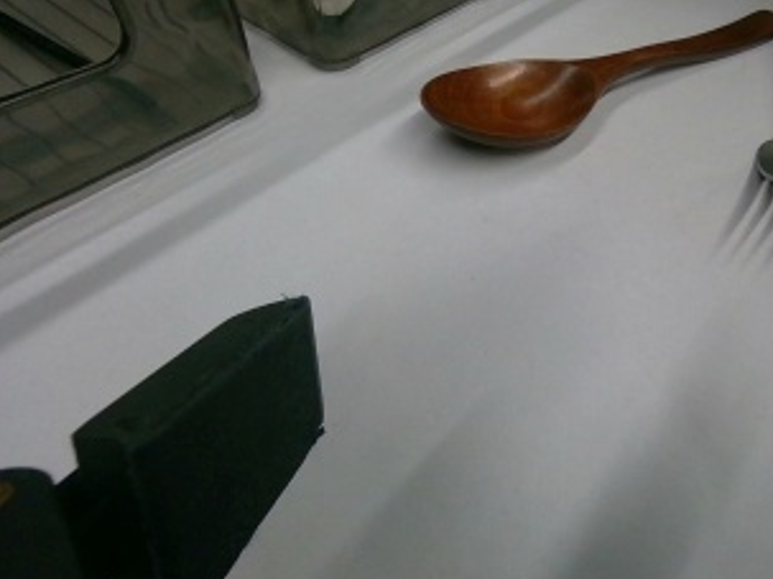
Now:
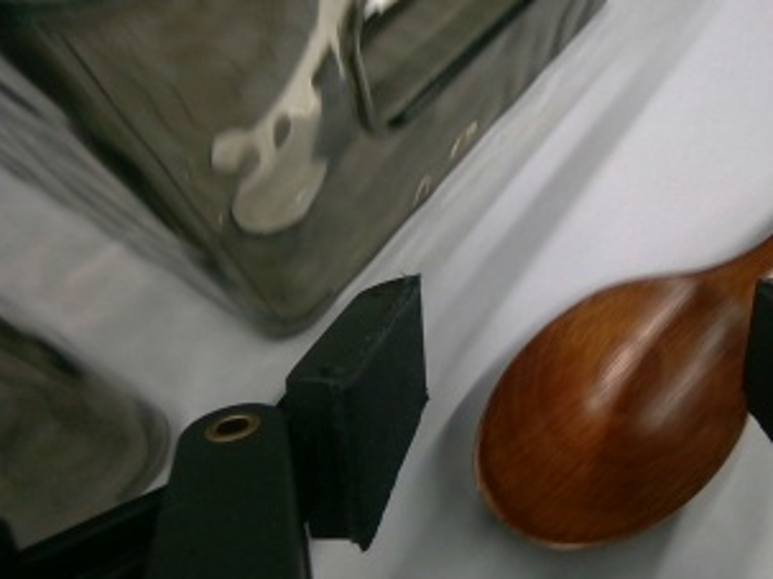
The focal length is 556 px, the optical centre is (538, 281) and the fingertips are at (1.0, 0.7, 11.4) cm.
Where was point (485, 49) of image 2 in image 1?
out of view
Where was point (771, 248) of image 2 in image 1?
[620, 57]
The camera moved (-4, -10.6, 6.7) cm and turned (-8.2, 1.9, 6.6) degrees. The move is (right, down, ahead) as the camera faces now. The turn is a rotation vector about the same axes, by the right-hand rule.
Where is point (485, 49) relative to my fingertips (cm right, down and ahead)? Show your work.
Same point in image 1: out of view, so can't triangulate
Depth by eye ≈ 12.4 cm
Right of the camera = (x - centre x) * depth / focal length = (485 - 538) * 12.4 / 556 = -1.2 cm
Down from the camera = (y - centre y) * depth / focal length = (49 - 281) * 12.4 / 556 = -5.2 cm
From the fingertips = (right, down, depth) - fingertips = (-1.2, -5.2, 12.4) - (1.0, 0.7, 11.4) = (-2.2, -5.9, 1.0) cm
Is that point where the fingertips would close? no
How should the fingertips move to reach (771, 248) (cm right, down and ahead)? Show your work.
Same point in image 1: (620, 57)
Lens distortion: small
Corrected for the turn = (620, 57) rotated by (8.2, -1.9, -6.6) degrees = (574, -48)
Shift in y = -48 - 248 = -296 px
Pixels from centre = -48 - 281 = -329 px
Depth = (focal length * move down - pixels from centre * move ahead) / shift = (556 * (-10.6) - (-329) * 6.7) / (-296) = (-5893.6 - (-2204.3)) / (-296) = -3689.3 / (-296) = 12.5 cm
Right of the camera = (x - centre x) * depth / focal length = (771 - 538) * 12.5 / 556 = 5.2 cm
Down from the camera = (y - centre y) * depth / focal length = (248 - 281) * 12.5 / 556 = -0.7 cm
From the fingertips = (right, down, depth) - fingertips = (5.2, -0.7, 12.5) - (1.0, 0.7, 11.4) = (4.2, -1.4, 1.1) cm
Is that point where the fingertips would close? no
